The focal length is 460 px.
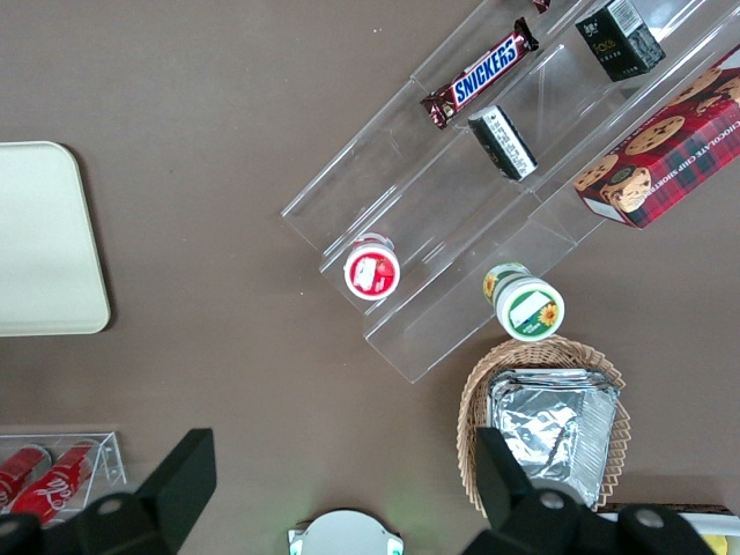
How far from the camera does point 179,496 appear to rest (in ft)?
0.39

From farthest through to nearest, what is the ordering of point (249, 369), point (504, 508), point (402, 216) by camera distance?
point (249, 369), point (402, 216), point (504, 508)

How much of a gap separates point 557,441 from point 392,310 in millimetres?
291

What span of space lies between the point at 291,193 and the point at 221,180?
0.292 feet

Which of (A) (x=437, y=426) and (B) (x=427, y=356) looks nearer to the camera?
(B) (x=427, y=356)

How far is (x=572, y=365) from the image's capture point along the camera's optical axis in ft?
2.04

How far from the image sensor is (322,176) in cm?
57.1

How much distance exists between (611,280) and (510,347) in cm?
16.1

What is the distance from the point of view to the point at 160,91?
54.7 centimetres

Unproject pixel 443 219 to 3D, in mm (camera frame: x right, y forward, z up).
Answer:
(86, 596, 71)

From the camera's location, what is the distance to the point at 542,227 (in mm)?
471

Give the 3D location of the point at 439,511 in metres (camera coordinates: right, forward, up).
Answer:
(0.098, 0.721, -0.372)

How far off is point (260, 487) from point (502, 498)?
68.8 cm

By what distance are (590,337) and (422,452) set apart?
0.29 m

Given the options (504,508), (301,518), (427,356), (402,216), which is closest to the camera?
(504,508)

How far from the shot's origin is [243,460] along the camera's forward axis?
695 millimetres

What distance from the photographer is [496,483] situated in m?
0.12

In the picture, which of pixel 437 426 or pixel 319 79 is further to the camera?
pixel 437 426

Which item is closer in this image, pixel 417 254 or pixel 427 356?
pixel 427 356

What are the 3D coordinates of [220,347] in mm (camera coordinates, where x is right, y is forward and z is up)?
(-220, 643, -103)

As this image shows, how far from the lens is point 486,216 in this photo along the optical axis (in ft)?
1.94

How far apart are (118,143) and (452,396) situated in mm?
551

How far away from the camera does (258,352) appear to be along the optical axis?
0.65 metres
